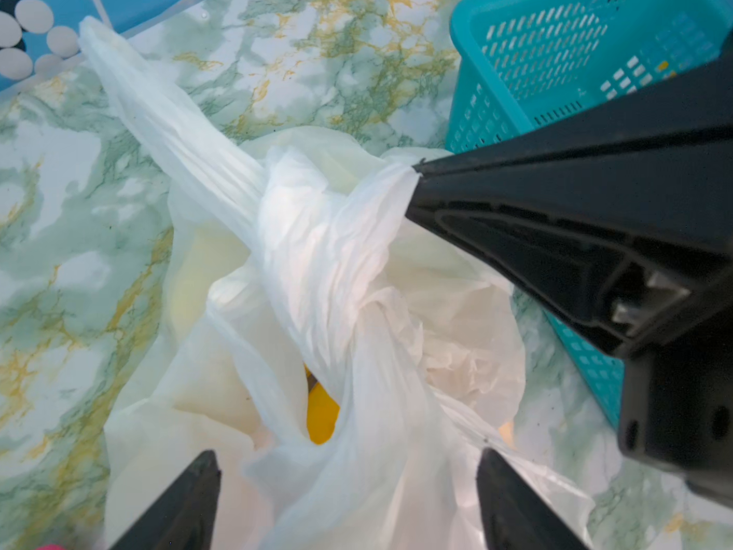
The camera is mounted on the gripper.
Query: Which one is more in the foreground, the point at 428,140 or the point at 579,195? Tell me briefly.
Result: It looks like the point at 579,195 is nearer.
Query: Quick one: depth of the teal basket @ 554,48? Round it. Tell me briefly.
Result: The camera is 0.31 m from the teal basket @ 554,48.
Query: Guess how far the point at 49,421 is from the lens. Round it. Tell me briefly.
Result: 0.20 m.
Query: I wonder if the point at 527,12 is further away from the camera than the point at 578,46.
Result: nope
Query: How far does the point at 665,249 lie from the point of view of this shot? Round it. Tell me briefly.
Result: Depth: 0.07 m.
